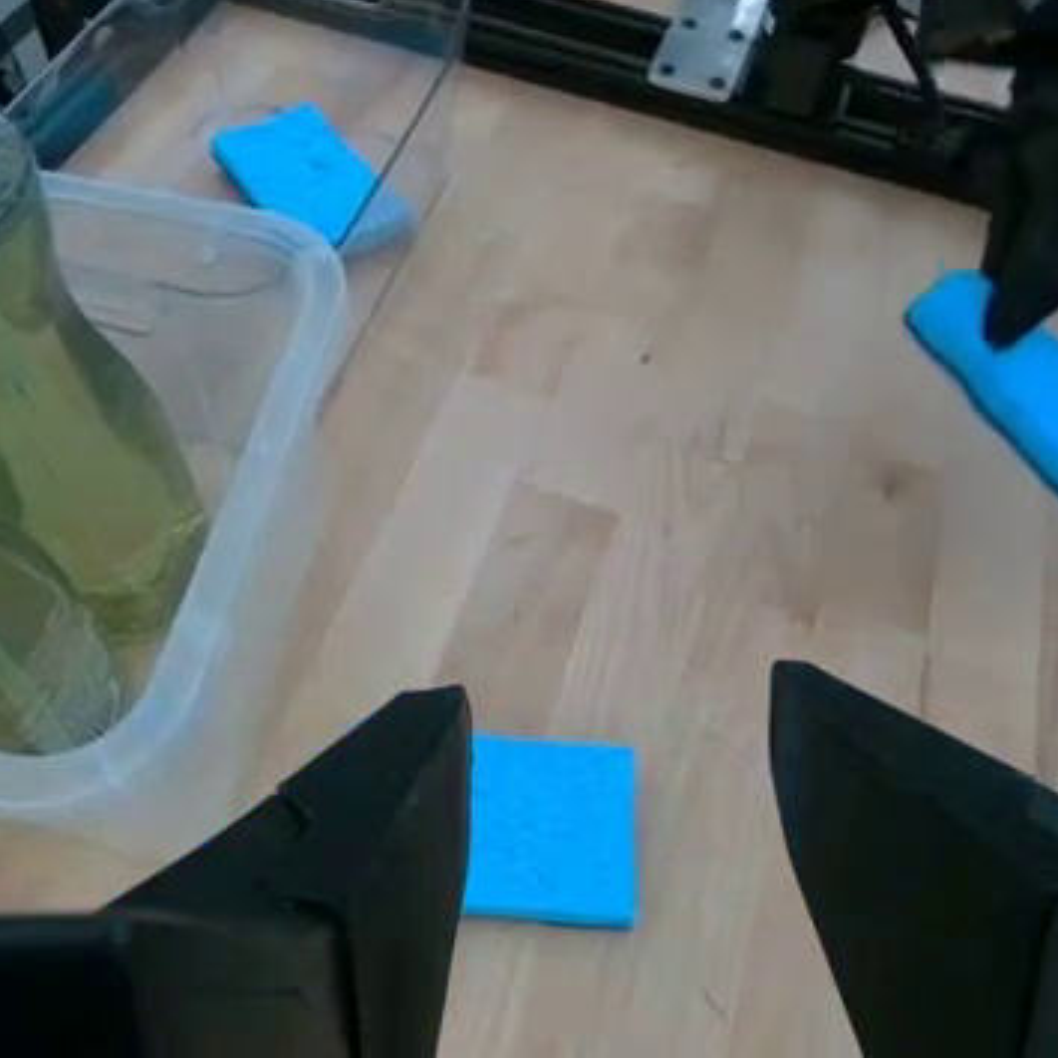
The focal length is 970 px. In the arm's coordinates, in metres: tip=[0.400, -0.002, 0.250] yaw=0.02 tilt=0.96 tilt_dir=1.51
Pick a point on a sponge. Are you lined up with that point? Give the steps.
Sponge: at (1041, 416)
Spot straight below the gripper: (470, 1025)
Offset right in the image ≈ 0.196 m
Offset up in the image ≈ 0.185 m
Image right, in the arm's axes = (cos(yaw), sin(yaw)) = (cos(0.02), sin(0.02)) = (1.000, 0.020)
Image up, in the arm's axes = (-sin(yaw), cos(yaw)) = (-0.020, 1.000)
Move = offset right × image right + offset up × image up = 0.196 × (1.000, 0.020) + 0.185 × (-0.020, 1.000) = (0.192, 0.189) m
New position = tip + move = (0.400, -0.002) + (0.192, 0.189) = (0.592, 0.187) m
Distance to move = √(0.192² + 0.189²) = 0.269 m
Lined up (within 0.02 m)? 0.269 ≥ 0.02, so no
